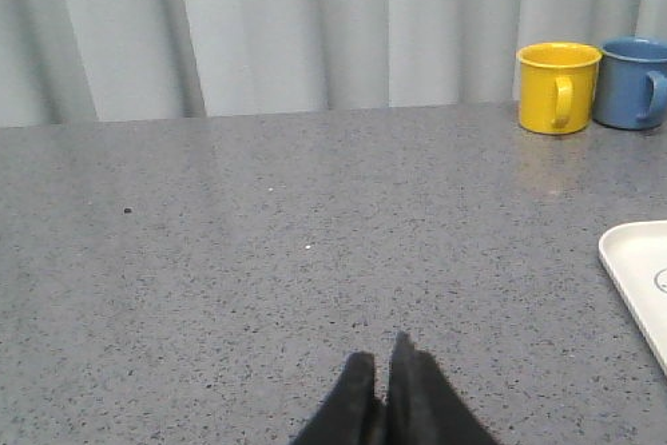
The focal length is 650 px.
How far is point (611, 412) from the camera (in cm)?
32.5
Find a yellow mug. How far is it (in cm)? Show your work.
Position in the image: (558, 71)
Edge pixels: (521, 88), (594, 88)
Size in the image = 594 - 521 = 73 px
Actual size: about 6.5 cm
Depth = focal length * actual size / size in the image = 650 * 6.5 / 73 = 57.9 cm
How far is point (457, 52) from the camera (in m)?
0.692
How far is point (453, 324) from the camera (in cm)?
38.7
